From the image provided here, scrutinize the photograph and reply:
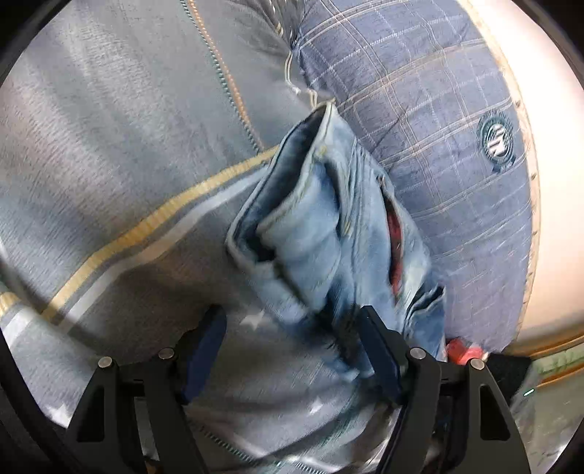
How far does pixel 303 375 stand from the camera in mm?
131

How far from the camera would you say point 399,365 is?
0.068 meters

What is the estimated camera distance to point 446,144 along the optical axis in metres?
0.341

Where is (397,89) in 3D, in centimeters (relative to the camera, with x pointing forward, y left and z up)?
(29.9, -19.5, 29.3)

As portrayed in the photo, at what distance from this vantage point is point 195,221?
0.103 meters

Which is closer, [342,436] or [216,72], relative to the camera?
[216,72]

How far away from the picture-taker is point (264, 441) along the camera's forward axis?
9.6 cm

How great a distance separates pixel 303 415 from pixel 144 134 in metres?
0.192

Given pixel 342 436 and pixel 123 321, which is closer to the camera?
pixel 123 321

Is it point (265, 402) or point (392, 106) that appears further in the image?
point (392, 106)

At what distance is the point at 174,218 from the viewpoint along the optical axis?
9.5 cm

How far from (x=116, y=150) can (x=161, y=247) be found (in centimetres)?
5.4

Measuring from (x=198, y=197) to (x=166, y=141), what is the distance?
3.5cm

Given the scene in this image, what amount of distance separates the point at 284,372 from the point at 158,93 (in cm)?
17.9

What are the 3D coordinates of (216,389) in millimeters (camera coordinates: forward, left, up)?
(91, 37, -70)

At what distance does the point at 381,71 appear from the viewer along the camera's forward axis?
0.283 metres

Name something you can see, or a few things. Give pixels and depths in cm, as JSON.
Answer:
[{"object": "large blue plaid pillow", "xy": [438, 109], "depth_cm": 30.4}, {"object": "striped grey bed sheet", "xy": [110, 164], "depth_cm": 7.1}]

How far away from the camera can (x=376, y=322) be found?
0.097 m
